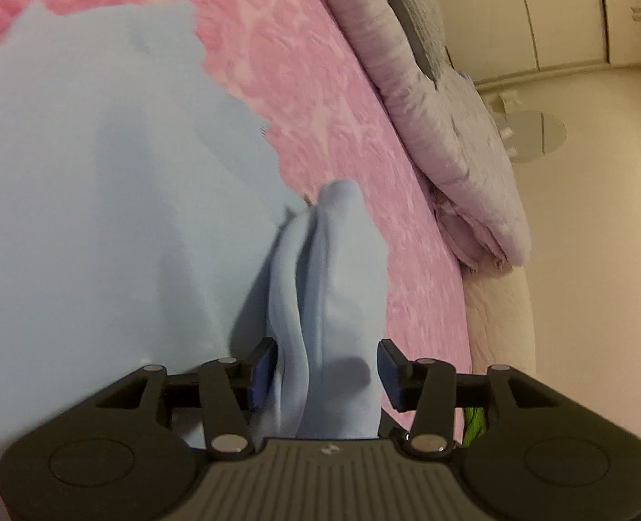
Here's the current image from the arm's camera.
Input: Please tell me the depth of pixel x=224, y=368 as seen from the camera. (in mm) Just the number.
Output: 97
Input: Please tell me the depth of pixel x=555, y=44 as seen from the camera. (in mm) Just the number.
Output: 1509
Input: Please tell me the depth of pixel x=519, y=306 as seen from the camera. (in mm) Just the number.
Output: 1149
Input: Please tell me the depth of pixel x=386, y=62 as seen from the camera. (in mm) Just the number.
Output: 565
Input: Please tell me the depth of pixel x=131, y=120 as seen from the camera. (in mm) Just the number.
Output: 119
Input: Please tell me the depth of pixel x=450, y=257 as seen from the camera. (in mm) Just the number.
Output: 1083
